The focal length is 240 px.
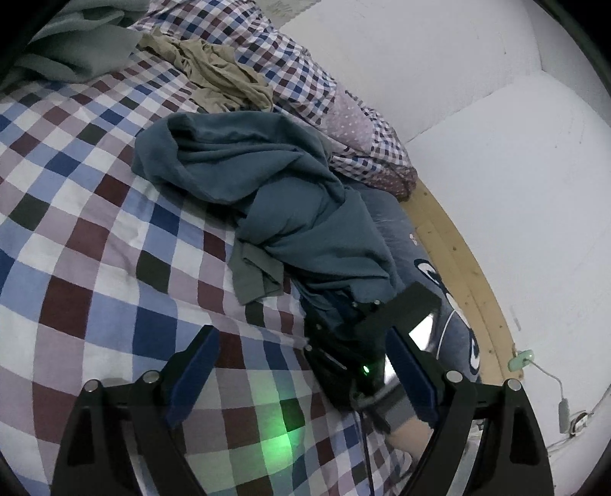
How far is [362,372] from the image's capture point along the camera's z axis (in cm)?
16.6

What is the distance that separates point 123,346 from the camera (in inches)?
3.20

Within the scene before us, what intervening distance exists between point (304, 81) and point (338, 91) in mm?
175

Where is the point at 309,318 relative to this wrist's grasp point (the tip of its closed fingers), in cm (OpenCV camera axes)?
(1.1, 2.8, 14.1)

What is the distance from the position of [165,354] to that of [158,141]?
0.14 m

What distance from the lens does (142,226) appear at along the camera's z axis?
13.5 centimetres

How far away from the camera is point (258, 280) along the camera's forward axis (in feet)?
0.69

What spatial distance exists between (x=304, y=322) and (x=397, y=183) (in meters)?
0.98

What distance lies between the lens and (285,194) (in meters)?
0.21

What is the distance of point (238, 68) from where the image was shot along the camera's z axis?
0.35m

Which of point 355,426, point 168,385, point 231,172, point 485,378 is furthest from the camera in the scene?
point 485,378

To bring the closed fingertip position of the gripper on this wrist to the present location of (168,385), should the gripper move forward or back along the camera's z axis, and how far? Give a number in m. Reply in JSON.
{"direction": "back", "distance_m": 0.066}

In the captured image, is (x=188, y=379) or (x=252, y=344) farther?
(x=252, y=344)

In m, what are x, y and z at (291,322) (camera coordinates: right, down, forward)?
(-0.010, 0.062, 0.247)

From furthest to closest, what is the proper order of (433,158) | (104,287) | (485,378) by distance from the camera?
(433,158) → (485,378) → (104,287)

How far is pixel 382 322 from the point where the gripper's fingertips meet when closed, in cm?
6.6

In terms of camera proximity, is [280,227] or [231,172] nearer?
[231,172]

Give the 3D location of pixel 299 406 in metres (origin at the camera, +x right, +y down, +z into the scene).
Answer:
(-0.001, 0.111, 0.161)

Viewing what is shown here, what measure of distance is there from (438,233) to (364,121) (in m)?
0.64

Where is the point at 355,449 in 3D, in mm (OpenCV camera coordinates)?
(59, 198, 190)

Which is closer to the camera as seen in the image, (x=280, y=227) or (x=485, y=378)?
(x=280, y=227)

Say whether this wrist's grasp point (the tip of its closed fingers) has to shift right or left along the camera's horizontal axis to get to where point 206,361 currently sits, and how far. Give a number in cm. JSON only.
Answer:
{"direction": "left", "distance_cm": 4.2}

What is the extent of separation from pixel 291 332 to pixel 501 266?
109.4 centimetres

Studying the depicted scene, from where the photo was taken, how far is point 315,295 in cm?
28.4

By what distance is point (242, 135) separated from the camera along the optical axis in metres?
0.19

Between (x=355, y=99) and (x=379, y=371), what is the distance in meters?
1.11

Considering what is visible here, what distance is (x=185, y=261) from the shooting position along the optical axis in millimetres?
158
